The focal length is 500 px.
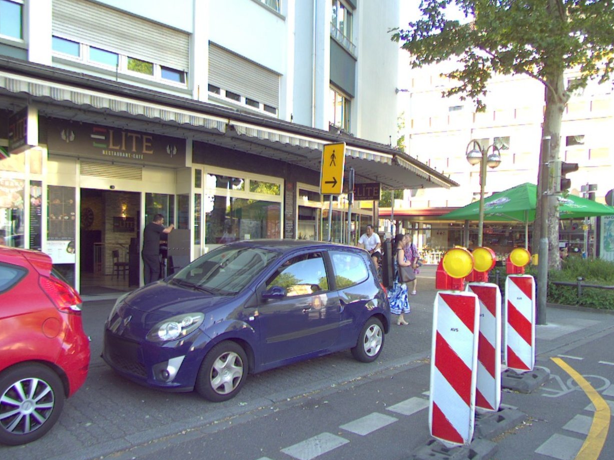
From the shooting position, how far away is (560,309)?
11235 mm

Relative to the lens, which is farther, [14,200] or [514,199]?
[514,199]

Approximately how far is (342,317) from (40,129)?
6.66 m

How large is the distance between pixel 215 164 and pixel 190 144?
86cm

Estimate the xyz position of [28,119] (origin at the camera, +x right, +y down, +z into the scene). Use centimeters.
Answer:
(-425, -162, 730)

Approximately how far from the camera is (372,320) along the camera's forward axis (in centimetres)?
632

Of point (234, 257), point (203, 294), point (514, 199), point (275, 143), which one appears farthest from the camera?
point (514, 199)

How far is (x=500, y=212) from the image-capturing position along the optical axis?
59.5 feet

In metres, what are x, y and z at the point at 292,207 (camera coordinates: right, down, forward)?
(-0.44, -0.62, 14.53)

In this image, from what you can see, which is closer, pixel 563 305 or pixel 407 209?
pixel 563 305

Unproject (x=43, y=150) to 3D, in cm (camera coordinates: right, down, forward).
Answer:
(-486, -142, 883)

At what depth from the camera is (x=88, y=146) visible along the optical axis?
9.39 meters

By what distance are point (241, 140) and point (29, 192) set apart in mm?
4626

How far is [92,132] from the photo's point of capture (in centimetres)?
943

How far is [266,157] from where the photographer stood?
43.9 ft

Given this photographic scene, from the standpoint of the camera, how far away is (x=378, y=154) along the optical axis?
498 inches

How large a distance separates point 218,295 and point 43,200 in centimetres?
585

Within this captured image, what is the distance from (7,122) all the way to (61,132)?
3.16ft

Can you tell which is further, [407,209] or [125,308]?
[407,209]

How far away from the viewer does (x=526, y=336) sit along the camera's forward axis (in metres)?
8.15

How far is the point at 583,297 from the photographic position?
11.6m

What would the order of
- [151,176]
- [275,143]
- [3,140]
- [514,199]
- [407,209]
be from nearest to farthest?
[3,140] → [151,176] → [275,143] → [514,199] → [407,209]

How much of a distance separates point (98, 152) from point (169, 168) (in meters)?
2.16
